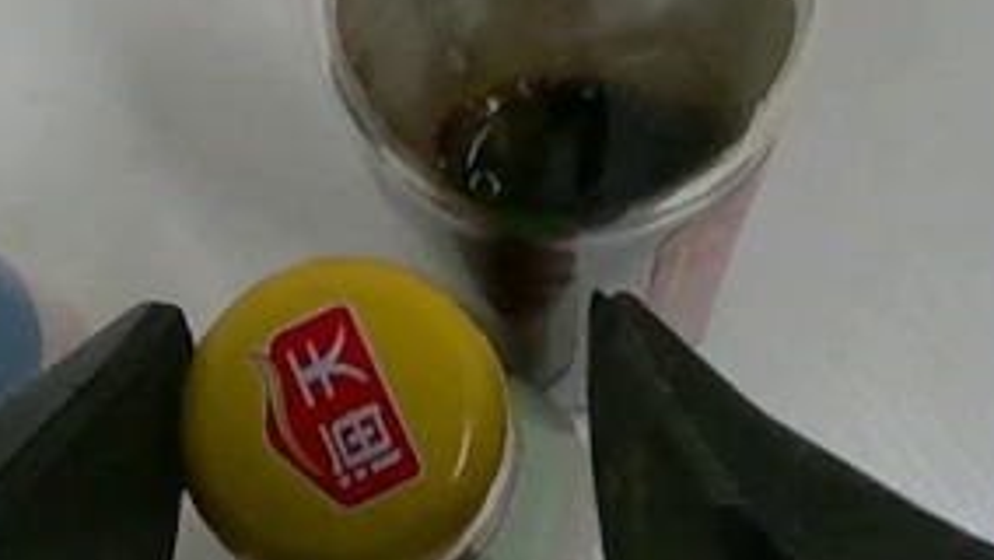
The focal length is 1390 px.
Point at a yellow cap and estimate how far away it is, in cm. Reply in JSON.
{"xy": [348, 393], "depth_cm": 13.2}
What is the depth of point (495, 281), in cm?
19.3
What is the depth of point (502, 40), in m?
0.157
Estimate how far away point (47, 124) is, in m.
0.350
